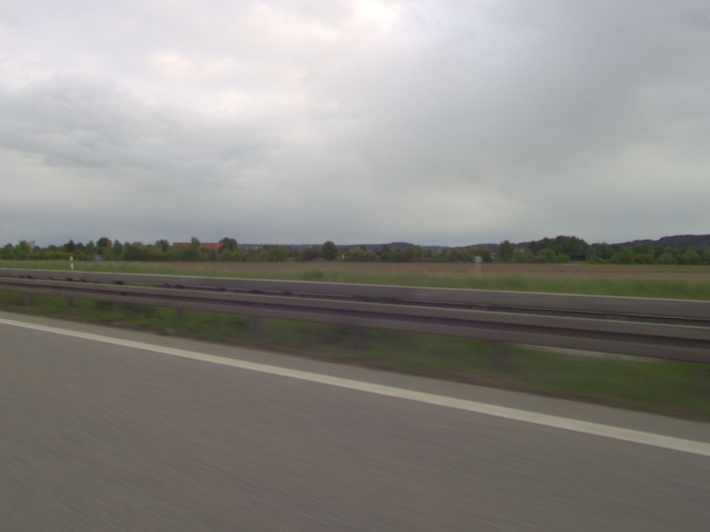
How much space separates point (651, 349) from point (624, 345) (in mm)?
230

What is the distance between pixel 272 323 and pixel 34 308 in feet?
23.8

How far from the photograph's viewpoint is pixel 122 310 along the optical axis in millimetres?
12176

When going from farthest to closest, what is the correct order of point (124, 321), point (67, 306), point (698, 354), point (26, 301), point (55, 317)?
point (26, 301), point (67, 306), point (55, 317), point (124, 321), point (698, 354)

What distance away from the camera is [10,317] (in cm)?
1248

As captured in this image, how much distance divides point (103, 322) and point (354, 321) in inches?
223

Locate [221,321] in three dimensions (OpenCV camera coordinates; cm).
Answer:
(-236, 95, 1063)

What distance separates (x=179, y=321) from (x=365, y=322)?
492 cm

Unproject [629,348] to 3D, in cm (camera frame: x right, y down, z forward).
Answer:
(258, 75, 601)

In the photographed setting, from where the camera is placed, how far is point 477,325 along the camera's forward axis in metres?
6.96

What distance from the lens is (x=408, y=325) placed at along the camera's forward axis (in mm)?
7464

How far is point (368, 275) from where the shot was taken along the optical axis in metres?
28.1

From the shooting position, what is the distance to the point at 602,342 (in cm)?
613

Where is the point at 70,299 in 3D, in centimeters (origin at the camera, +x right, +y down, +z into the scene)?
(-593, 67, 1229)

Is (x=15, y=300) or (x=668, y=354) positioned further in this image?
(x=15, y=300)

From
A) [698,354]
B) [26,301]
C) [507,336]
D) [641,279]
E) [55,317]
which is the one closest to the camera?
[698,354]

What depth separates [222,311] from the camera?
941 cm

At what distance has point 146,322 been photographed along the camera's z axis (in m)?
11.1

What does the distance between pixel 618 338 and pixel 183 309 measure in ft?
21.9

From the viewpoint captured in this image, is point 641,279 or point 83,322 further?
point 641,279

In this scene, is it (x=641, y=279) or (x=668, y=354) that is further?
(x=641, y=279)

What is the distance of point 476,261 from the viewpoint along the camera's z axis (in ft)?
81.4

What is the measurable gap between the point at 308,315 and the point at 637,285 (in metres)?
17.2
